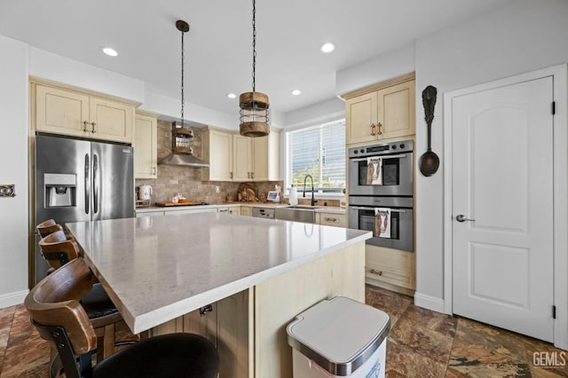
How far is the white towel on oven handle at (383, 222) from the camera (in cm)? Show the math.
Opposite edges: (383, 207), (383, 238)
Real size ~ 33.9 cm
Apparent size = 238 - 207 = 31 px
Focal length ~ 250 px
Distance = focal length * real size / apparent size = 250 * 33.9 / 31 = 273.4 cm
